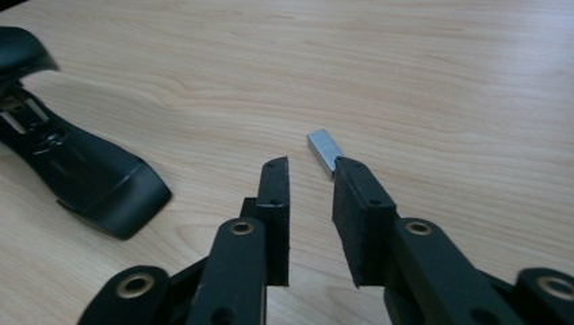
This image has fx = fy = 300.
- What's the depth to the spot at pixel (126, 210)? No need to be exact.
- 17 centimeters
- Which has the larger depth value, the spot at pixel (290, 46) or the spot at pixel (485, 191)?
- The spot at pixel (290, 46)
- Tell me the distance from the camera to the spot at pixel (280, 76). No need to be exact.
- 26 centimeters
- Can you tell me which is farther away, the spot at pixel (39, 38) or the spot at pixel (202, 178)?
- The spot at pixel (39, 38)
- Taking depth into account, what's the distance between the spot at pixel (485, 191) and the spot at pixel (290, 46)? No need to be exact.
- 22 centimeters
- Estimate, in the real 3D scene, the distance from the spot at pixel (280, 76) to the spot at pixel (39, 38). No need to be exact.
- 34 centimeters
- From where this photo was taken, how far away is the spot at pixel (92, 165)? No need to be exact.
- 19 centimeters
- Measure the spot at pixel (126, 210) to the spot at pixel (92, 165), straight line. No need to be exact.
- 5 centimeters
